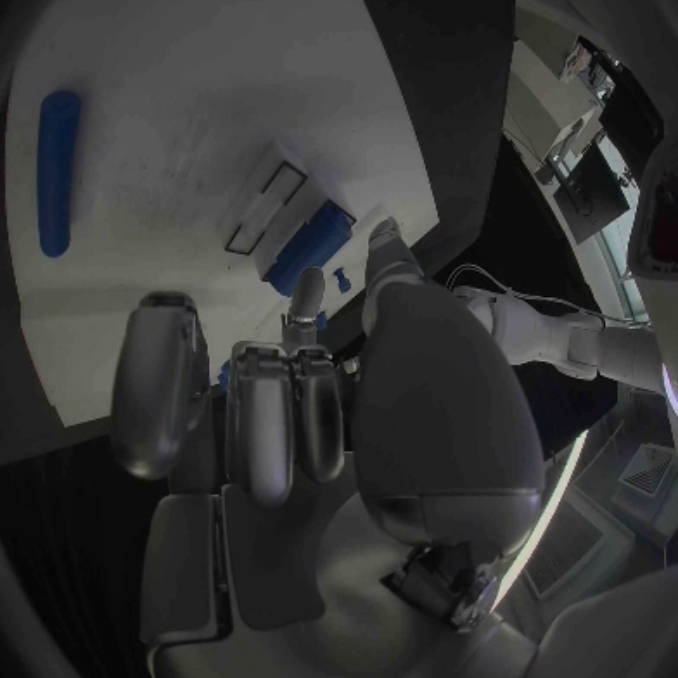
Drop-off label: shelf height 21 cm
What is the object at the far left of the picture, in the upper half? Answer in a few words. A long blue rod
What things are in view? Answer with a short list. Robot hand, robot arm, white table, blue objects
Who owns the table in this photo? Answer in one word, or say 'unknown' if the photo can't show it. Unknown
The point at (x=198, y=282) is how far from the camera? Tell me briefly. Looks like 14.3 centimetres.
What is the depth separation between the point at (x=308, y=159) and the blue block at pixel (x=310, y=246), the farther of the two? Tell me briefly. Just about 3.0 centimetres.
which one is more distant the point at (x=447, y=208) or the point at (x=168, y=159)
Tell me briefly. It would be the point at (x=447, y=208).
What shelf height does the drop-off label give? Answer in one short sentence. The label gives a shelf height of 21 cm.
